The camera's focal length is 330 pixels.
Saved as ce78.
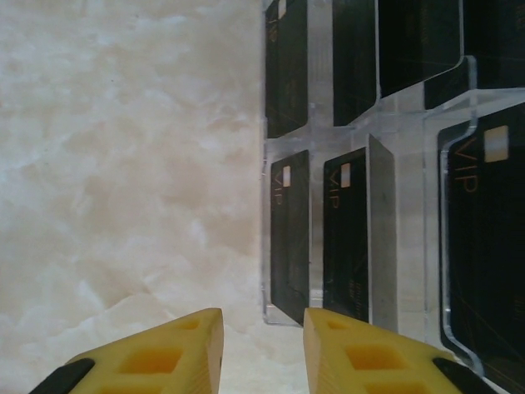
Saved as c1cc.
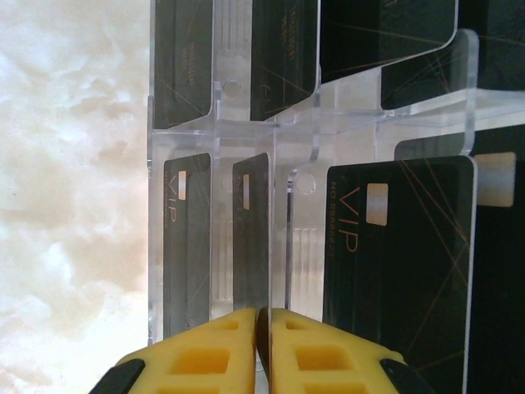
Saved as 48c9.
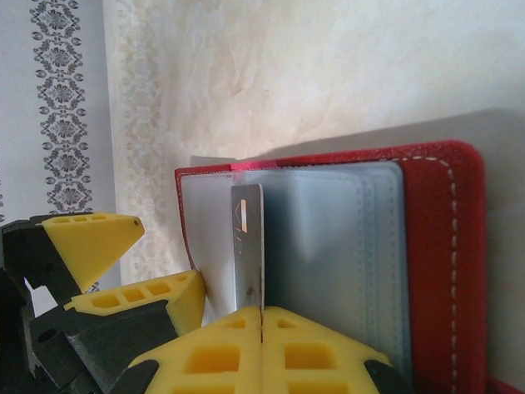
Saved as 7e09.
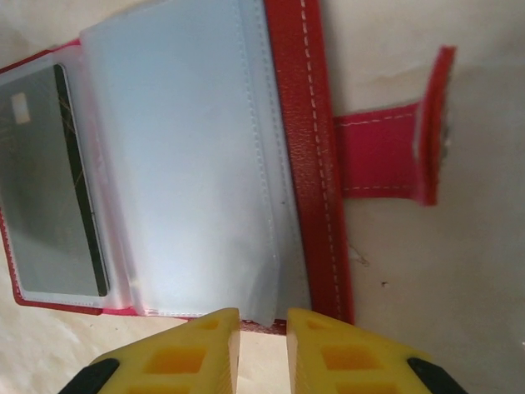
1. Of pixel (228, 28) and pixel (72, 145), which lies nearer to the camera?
In this photo, of pixel (228, 28) and pixel (72, 145), the one closer to the camera is pixel (228, 28).
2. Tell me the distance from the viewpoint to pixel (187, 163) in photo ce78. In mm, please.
The depth of pixel (187, 163) in photo ce78 is 215 millimeters.
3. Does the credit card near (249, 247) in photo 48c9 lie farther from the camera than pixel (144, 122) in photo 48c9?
No
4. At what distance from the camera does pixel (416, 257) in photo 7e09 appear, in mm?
Pixel (416, 257) in photo 7e09 appears at a camera distance of 84 millimeters.
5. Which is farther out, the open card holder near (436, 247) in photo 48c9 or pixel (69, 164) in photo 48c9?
Comparing pixel (69, 164) in photo 48c9 and the open card holder near (436, 247) in photo 48c9, the more distant object is pixel (69, 164) in photo 48c9.
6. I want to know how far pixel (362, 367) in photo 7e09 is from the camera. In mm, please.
The camera is separated from pixel (362, 367) in photo 7e09 by 71 millimeters.
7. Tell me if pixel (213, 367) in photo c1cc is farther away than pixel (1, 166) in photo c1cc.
No
